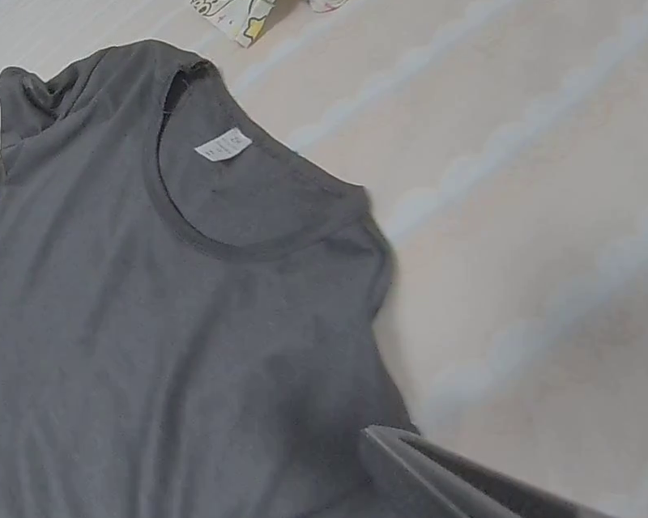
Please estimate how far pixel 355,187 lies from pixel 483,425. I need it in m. 0.122 m
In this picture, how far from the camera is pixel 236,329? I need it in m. 0.205 m
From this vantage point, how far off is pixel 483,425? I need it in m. 0.166 m
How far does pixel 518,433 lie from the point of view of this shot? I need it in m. 0.162 m
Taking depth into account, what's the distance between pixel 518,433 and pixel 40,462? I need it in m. 0.242 m
